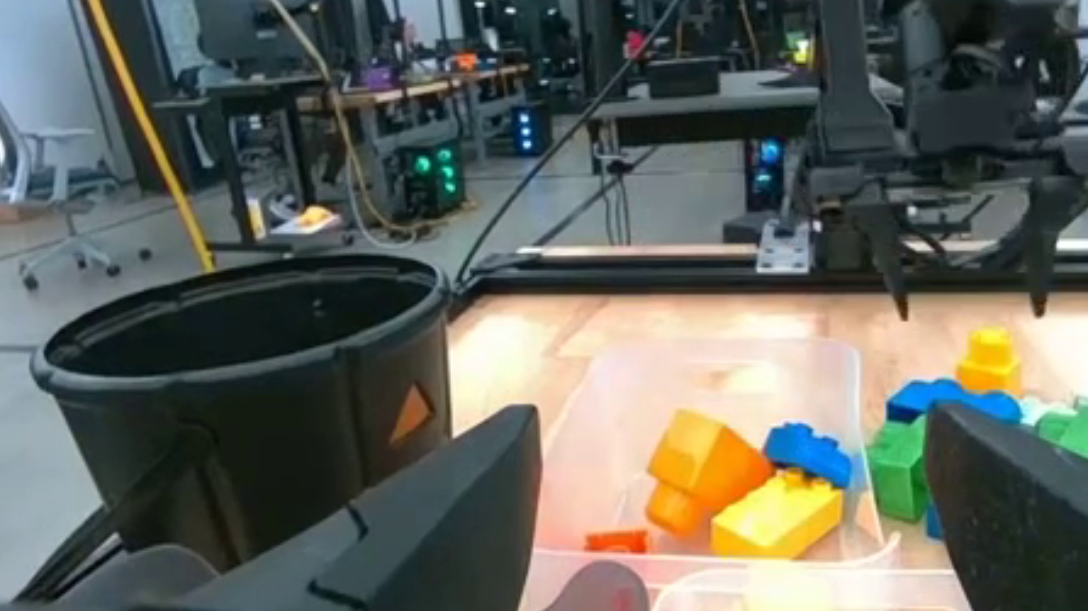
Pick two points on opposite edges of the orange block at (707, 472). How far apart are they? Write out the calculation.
Real span ≈ 5.9 cm
Endpoints: (677, 535), (730, 428)
Span in the image = √((730 - 677)² + (535 - 428)²) = 119 px
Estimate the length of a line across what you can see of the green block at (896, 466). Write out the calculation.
Real span ≈ 5.3 cm
Endpoints: (894, 421), (900, 516)
Span in the image = √((900 - 894)² + (516 - 421)²) = 95 px
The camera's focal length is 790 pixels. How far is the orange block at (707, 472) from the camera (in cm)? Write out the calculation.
Depth = focal length · real span / span in the image = 790 · 5.9 / 119 = 39.2 cm
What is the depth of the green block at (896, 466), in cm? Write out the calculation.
Depth = focal length · real span / span in the image = 790 · 5.3 / 95 = 44.1 cm
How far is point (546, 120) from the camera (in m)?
5.160
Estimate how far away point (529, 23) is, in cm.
503.0
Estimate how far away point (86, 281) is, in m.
3.914
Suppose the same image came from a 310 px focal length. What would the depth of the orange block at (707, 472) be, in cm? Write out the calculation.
Depth = focal length · real span / span in the image = 310 · 5.9 / 119 = 15.4 cm
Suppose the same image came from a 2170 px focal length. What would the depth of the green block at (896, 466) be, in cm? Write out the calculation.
Depth = focal length · real span / span in the image = 2170 · 5.3 / 95 = 121.1 cm
